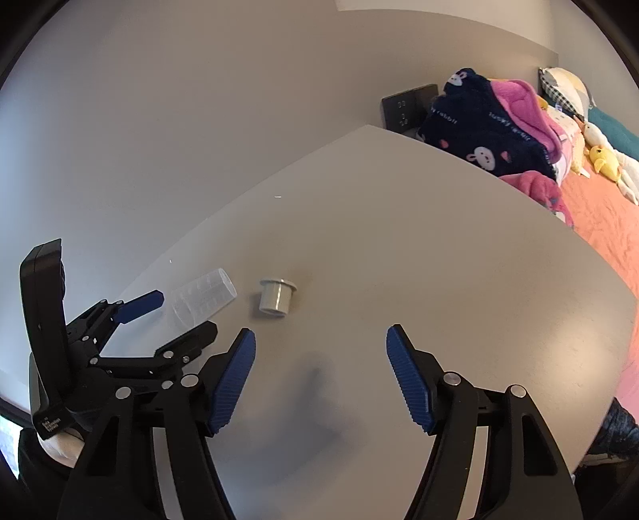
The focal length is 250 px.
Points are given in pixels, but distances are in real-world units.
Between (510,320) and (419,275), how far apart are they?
0.086 metres

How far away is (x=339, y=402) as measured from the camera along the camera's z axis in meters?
0.152

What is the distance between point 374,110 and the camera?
0.356m

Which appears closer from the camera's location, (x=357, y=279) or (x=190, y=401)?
(x=190, y=401)

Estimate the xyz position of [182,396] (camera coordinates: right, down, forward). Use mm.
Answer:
(-45, 41, 63)

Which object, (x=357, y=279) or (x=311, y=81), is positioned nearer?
(x=357, y=279)

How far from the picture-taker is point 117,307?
16.9 centimetres

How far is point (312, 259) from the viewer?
0.229 metres

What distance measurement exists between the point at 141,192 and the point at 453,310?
1.201 ft

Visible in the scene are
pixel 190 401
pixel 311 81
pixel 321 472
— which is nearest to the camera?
pixel 190 401

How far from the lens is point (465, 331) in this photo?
0.152 metres

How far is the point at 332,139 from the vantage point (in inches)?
13.99

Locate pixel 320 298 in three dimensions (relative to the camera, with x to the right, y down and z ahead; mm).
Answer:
(0, 24, 204)

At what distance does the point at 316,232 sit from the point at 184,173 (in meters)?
0.195

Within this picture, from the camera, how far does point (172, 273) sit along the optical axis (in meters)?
0.280

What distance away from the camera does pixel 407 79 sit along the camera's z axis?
34.0 cm

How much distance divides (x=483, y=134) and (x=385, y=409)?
0.418 m
